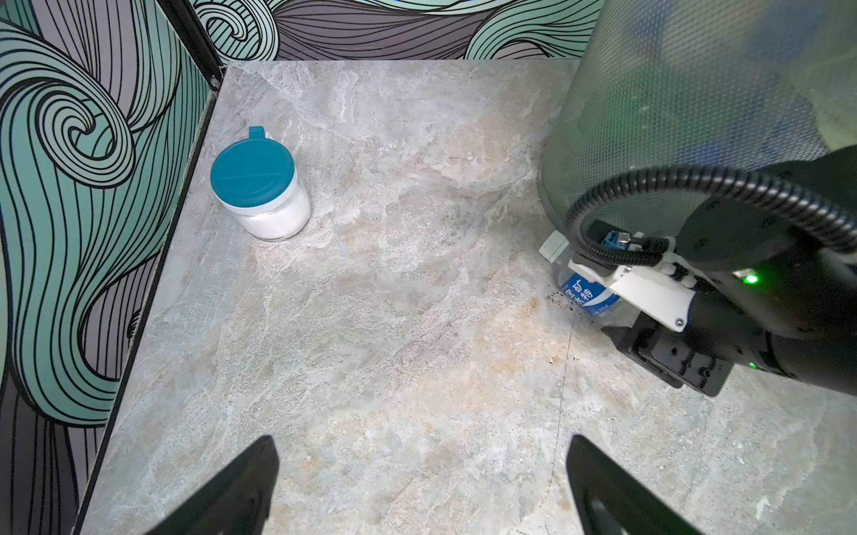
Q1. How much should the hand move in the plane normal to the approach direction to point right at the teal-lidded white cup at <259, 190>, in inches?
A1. left: 6.5 in, up: 0.9 in

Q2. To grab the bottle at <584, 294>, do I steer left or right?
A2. right

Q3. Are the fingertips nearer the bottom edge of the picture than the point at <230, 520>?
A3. no

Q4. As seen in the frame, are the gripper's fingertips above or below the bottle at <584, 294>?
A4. below

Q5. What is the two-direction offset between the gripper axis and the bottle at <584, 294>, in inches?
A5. right: 7.0 in, down: 3.0 in

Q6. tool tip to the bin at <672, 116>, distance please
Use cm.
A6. approximately 28.9 cm

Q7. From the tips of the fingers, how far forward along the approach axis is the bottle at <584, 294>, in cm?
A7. approximately 21.9 cm

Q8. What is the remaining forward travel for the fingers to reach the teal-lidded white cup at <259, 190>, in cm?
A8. approximately 25.5 cm

